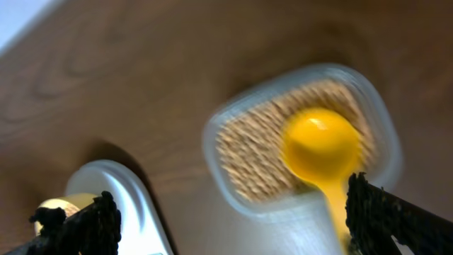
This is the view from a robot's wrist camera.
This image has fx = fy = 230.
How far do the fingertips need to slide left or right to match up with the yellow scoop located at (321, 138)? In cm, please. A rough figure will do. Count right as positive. 9
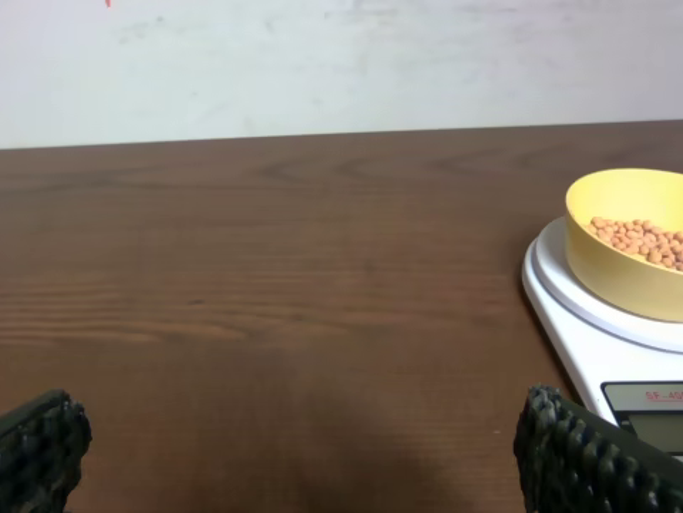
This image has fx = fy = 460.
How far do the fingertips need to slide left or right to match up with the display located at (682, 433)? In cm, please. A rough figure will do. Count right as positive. 19
